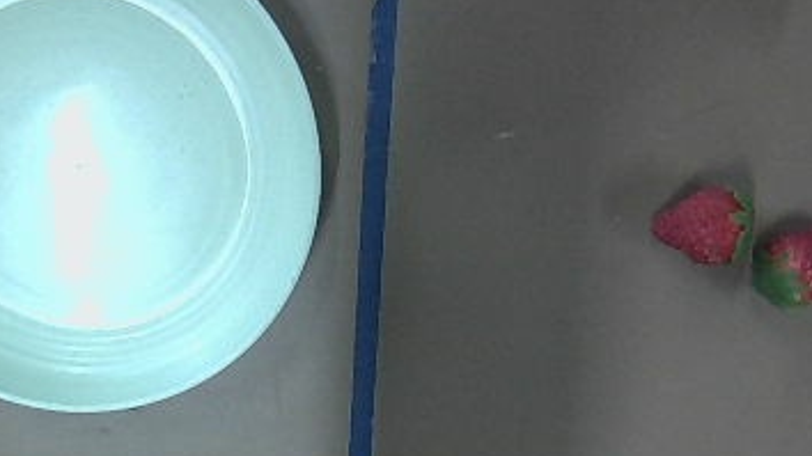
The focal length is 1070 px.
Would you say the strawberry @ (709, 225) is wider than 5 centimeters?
no
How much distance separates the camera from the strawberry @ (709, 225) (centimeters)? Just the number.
40.8
